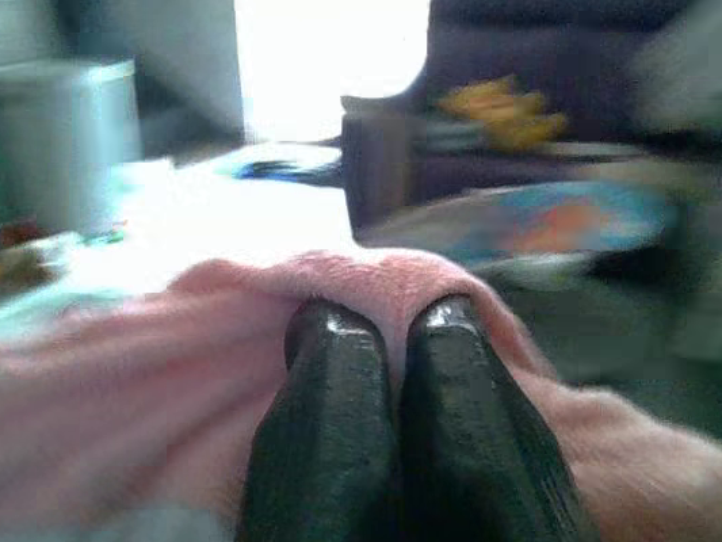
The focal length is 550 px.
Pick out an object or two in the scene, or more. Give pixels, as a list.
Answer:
- dark sofa [543, 68]

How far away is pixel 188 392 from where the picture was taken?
105 millimetres

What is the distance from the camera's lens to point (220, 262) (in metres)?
0.118

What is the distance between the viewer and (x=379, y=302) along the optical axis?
0.272 feet

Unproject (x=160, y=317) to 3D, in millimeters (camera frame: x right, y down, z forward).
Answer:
(-40, 9, 110)

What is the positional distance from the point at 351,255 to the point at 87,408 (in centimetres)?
5.8

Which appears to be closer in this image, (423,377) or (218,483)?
(423,377)

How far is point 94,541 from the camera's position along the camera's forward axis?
90 mm

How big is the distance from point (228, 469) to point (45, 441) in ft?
0.116

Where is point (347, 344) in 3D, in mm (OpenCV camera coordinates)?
(-2, 9, 71)

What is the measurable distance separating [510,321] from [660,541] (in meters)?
0.039

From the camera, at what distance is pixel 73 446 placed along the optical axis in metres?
0.099

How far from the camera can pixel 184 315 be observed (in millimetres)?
110

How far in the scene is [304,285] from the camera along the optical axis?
95mm

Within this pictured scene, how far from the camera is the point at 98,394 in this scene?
0.103 meters

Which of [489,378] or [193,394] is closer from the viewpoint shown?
[489,378]

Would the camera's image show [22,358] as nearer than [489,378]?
No

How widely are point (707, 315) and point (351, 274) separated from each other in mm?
1052
